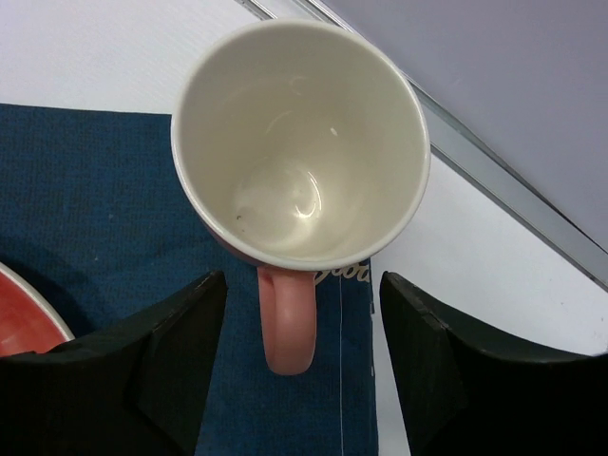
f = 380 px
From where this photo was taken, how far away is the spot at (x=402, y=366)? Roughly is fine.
That's 11 cm.
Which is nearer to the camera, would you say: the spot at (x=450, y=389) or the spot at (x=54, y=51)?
The spot at (x=450, y=389) is closest.
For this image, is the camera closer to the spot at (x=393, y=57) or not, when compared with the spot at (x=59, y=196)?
no
